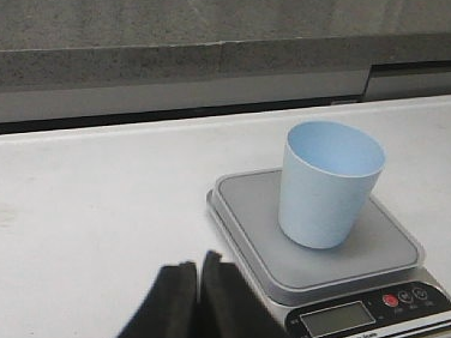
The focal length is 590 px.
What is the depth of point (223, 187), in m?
0.53
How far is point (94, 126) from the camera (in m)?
0.66
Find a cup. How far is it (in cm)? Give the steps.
Position in the image: (334, 162)
Endpoints: (319, 249), (340, 123)
Size in the image = √((340 − 319)² + (249 − 123)²) = 128 px
Real size ≈ 10.1 cm
Depth = focal length × real size / size in the image = 590 × 10.1 / 128 = 46.6 cm
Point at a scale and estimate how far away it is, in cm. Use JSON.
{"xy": [360, 303], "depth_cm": 44.9}
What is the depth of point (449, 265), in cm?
52.7
